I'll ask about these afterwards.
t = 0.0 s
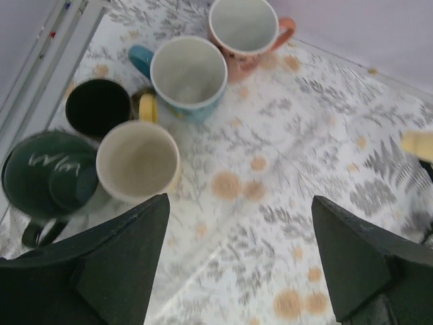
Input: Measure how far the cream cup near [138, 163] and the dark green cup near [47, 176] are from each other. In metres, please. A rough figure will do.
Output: 0.11 metres
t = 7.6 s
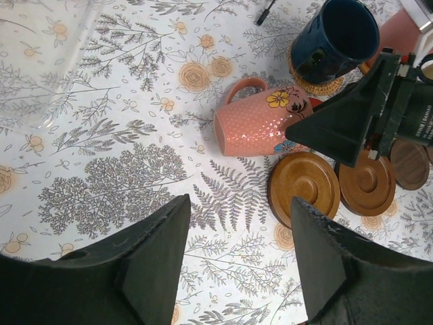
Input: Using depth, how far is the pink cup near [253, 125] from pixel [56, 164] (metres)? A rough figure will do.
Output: 0.21 metres
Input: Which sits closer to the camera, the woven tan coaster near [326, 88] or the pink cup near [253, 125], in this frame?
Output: the pink cup
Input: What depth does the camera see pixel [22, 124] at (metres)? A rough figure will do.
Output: 0.32 metres
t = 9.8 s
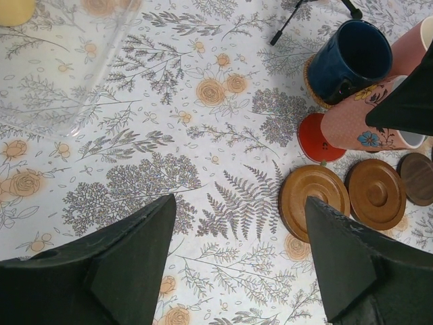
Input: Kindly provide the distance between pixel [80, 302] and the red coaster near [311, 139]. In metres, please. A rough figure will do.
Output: 0.40 metres
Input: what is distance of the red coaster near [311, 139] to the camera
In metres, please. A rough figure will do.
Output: 0.42 metres
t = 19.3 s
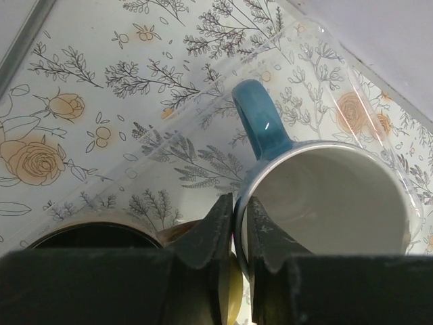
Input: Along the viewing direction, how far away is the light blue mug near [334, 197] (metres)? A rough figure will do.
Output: 0.17 metres
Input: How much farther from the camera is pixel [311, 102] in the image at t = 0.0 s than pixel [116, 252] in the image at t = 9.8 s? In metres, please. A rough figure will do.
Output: 0.35 metres
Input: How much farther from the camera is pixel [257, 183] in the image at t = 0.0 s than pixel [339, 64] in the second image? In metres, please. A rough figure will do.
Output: 0.05 metres
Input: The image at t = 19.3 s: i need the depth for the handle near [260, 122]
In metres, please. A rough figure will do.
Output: 0.14 metres
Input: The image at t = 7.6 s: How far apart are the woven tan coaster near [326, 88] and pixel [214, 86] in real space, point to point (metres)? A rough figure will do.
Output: 0.18 metres
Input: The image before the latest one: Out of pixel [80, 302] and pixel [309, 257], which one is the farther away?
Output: pixel [309, 257]
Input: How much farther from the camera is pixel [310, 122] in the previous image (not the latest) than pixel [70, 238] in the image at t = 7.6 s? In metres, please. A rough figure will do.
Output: 0.11 metres
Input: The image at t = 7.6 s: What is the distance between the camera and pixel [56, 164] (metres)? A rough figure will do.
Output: 0.32 metres
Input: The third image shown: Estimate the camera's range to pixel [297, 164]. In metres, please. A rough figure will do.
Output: 0.41 metres
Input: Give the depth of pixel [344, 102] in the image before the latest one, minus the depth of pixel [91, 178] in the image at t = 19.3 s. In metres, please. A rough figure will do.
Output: 0.15 metres
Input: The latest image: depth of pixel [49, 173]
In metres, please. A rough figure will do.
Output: 0.19 metres
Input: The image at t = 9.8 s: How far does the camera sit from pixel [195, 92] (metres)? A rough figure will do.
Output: 0.40 metres
